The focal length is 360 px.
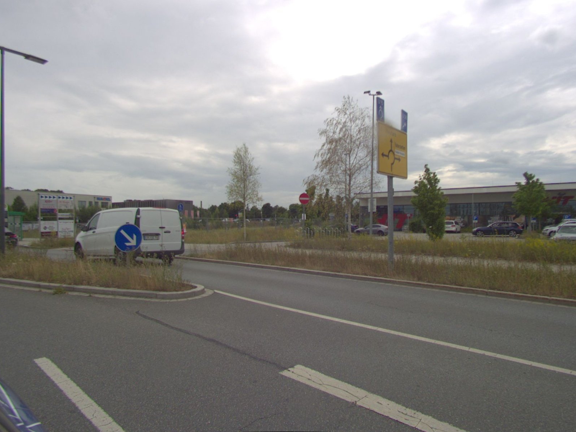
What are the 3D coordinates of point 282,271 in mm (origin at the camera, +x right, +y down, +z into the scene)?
(-151, 1596, 10707)

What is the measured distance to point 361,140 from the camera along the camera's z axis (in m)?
18.8

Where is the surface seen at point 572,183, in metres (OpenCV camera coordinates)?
(36.69, -4.04, 46.16)

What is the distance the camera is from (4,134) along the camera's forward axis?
1153 centimetres

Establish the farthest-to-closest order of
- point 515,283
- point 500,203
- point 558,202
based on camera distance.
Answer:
1. point 500,203
2. point 558,202
3. point 515,283

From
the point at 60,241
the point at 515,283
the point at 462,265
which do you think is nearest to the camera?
the point at 515,283

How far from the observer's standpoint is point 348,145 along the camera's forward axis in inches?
759

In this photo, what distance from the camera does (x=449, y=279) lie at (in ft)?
26.8

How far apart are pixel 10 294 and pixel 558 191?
61770 mm

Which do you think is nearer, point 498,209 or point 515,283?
point 515,283

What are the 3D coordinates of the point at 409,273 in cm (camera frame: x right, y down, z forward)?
(307, 142, 903)

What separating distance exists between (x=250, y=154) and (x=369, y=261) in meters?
16.9

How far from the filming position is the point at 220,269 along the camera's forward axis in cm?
1102

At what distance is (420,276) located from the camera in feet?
28.5

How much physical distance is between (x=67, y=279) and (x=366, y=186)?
48.7 feet

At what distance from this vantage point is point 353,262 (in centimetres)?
1025

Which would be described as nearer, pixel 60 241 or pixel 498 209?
pixel 60 241

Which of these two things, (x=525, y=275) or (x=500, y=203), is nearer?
(x=525, y=275)

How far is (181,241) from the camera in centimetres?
1155

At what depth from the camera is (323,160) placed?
19.2m

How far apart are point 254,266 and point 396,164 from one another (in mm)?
5384

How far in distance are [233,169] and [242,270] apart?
15.5 metres

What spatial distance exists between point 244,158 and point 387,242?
1255cm
